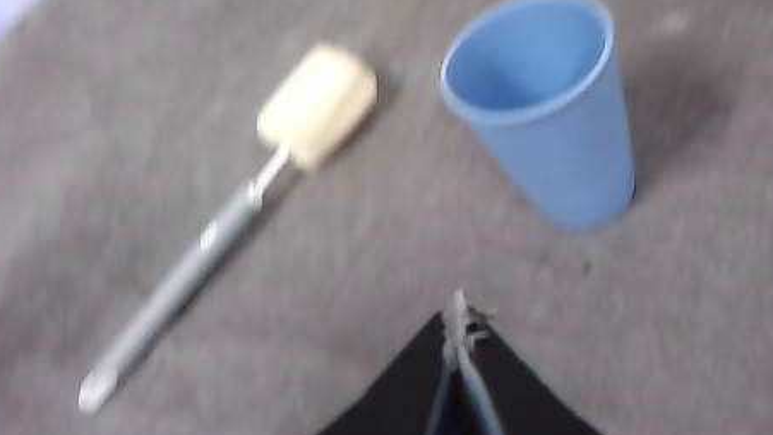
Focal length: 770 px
Counting only the direction the gripper points, the brush located at 251,204 is ahead of the jaw tips by 36.1 cm.
The brush located at 251,204 is positioned to the gripper's left.
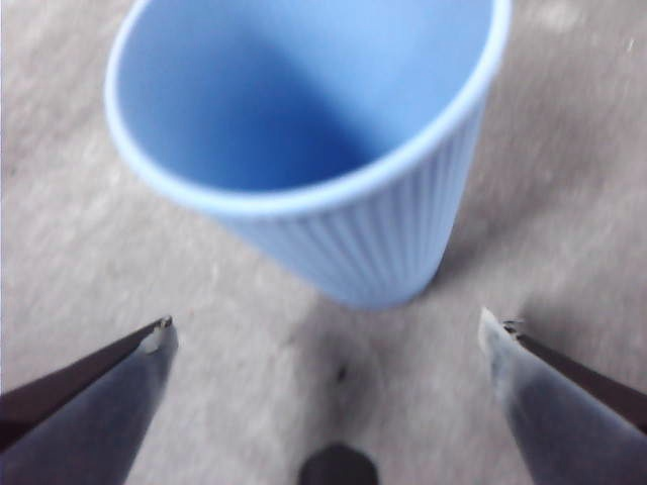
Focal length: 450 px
Counting only the direction the gripper points, the cup located at 334,152 is ahead of the jaw tips by 5.6 cm.
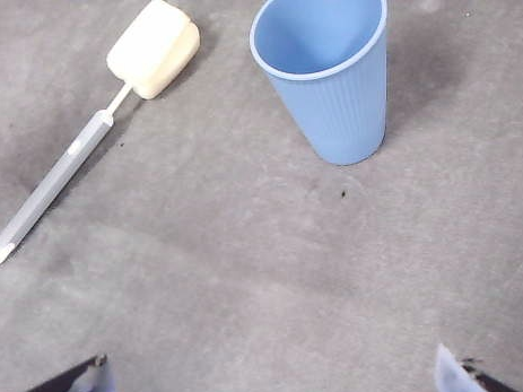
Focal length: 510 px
Counting only the direction the gripper points, the brush located at 94,134 is ahead of the jaw tips by 36.0 cm.
